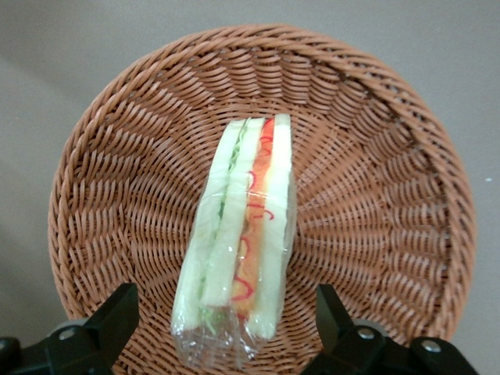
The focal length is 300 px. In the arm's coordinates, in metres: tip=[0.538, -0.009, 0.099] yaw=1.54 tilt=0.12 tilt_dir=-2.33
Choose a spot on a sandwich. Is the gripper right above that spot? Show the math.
Sandwich: at (237, 243)
Where the gripper would land: (229, 288)
Gap right in the image ≈ 0.006 m
Gap up in the image ≈ 0.027 m
Image right, in the arm's axes = (cos(yaw), sin(yaw)) = (cos(1.54), sin(1.54)) = (0.031, 1.000)
Image up, in the arm's axes = (-sin(yaw), cos(yaw)) = (-1.000, 0.031)
Move = gap right · image right + gap up · image up = 0.006 · (0.031, 1.000) + 0.027 · (-1.000, 0.031) = (-0.027, 0.007) m
New position = tip + move = (0.538, -0.009) + (-0.027, 0.007) = (0.511, -0.002) m
Length of the move = √((-0.027)² + 0.007²) = 0.028 m
Lined up (within 0.02 m)? 0.028 ≥ 0.02, so no
